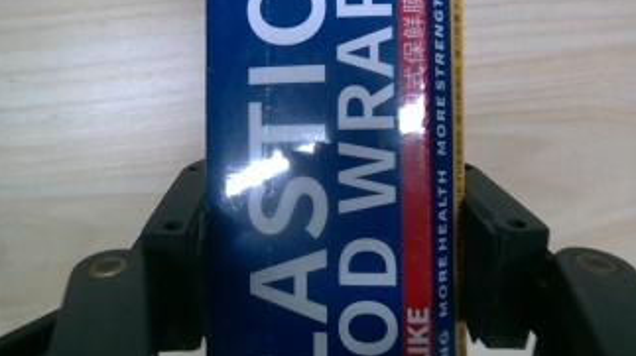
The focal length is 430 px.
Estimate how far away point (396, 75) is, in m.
0.077
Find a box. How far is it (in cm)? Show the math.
Location: (335, 6)
Opposite edges: (207, 161), (461, 161)
Span in the image = 461 - 207 = 254 px
Actual span: about 4.7 cm
Depth = focal length * actual span / span in the image = 430 * 4.7 / 254 = 8.0 cm
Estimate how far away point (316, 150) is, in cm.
7.7
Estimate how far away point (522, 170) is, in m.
0.157
